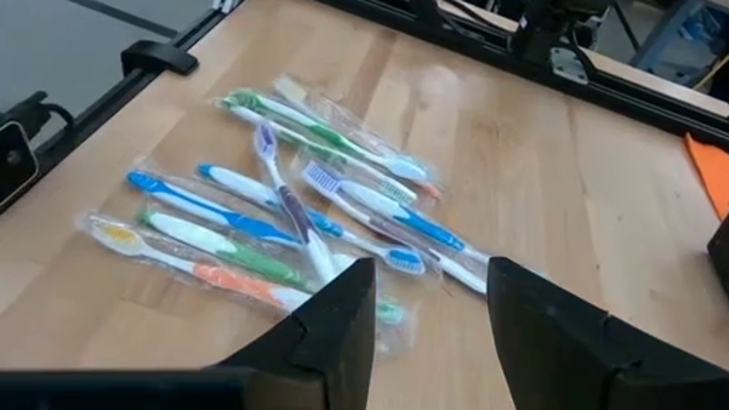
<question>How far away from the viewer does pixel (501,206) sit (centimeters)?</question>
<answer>About 41.3 centimeters</answer>
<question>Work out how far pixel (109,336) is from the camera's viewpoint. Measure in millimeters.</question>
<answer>About 255 millimeters</answer>
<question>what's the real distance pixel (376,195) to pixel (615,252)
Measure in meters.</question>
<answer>About 0.228 meters</answer>
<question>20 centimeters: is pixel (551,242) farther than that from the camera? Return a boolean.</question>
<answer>True</answer>
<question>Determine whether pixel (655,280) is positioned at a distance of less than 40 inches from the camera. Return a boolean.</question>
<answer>True</answer>
